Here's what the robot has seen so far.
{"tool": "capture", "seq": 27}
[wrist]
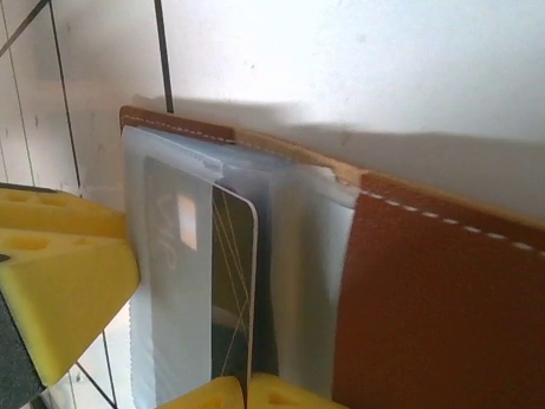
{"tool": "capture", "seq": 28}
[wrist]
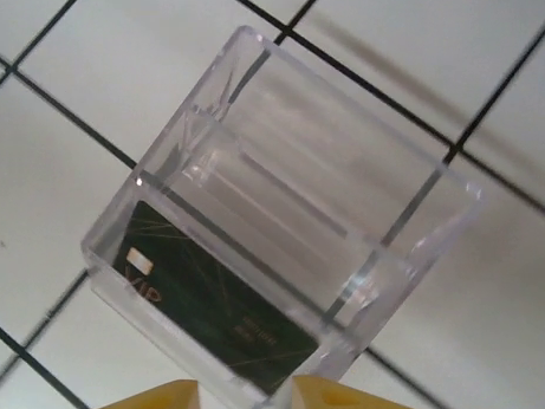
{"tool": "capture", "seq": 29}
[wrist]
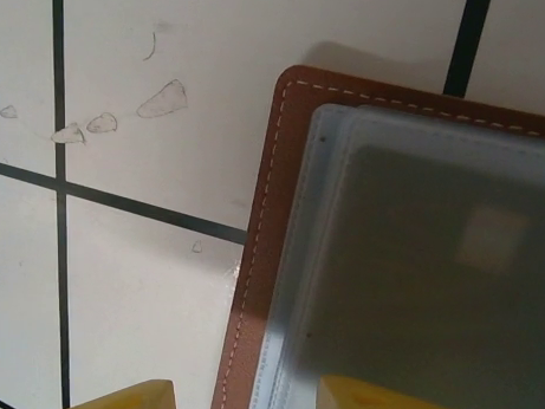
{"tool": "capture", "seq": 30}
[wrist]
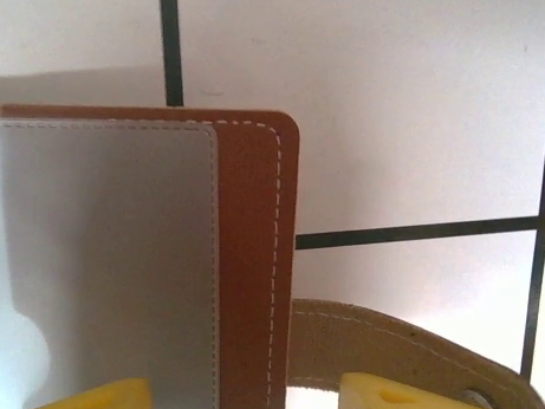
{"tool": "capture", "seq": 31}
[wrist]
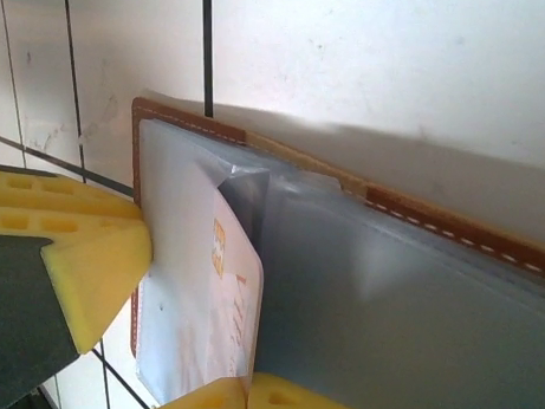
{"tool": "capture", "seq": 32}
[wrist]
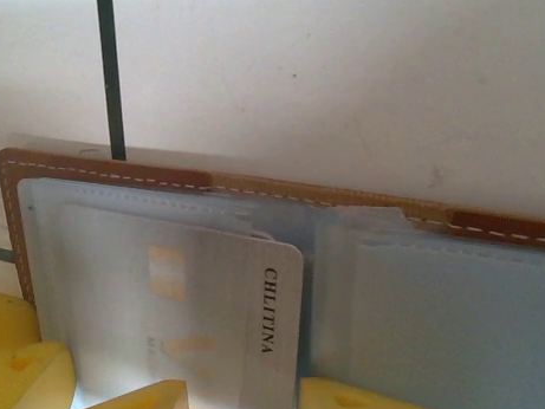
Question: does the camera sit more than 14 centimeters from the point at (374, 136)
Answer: no

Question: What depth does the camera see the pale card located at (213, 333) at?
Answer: Its depth is about 8.9 centimeters.

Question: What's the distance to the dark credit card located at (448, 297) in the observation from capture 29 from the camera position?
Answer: Maybe 8.6 centimeters.

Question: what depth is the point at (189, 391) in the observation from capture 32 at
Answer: About 9.6 centimeters from the camera.

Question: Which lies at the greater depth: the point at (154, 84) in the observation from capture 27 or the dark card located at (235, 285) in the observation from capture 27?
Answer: Probably the point at (154, 84) in the observation from capture 27.

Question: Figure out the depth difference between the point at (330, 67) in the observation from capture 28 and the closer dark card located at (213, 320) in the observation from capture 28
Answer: 5.7 centimeters, approximately.

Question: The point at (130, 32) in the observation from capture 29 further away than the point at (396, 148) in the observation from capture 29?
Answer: yes

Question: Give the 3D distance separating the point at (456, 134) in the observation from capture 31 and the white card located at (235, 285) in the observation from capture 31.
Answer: My estimate is 5.1 centimeters.

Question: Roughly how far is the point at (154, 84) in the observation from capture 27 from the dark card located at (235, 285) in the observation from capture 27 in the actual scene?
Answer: The distance is about 7.5 centimeters.

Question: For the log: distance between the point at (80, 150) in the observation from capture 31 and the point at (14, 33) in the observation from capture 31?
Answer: About 9.9 centimeters apart.

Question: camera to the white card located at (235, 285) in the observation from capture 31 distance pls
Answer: Its depth is about 9.9 centimeters.

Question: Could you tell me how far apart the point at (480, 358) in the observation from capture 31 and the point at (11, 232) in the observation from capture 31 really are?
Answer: About 10.7 centimeters apart.

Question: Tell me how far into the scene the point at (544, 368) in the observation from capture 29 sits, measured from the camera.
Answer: It's about 8.4 centimeters away.

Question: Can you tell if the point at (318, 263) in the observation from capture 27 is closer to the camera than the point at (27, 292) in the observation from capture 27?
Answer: yes

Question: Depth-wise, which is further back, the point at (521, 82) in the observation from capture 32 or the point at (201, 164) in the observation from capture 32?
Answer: The point at (201, 164) in the observation from capture 32 is deeper.

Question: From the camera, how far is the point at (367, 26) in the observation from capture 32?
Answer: Close to 7.5 centimeters.

